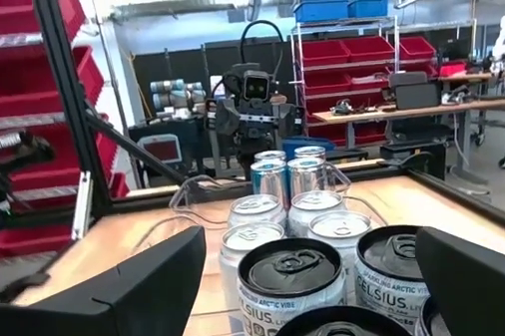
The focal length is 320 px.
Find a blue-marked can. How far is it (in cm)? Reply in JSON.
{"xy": [266, 168], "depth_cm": 45.6}
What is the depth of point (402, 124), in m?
3.10
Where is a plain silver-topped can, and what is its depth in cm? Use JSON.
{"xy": [313, 203], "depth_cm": 34.2}
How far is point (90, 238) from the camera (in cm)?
61.4
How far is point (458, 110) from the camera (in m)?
2.69
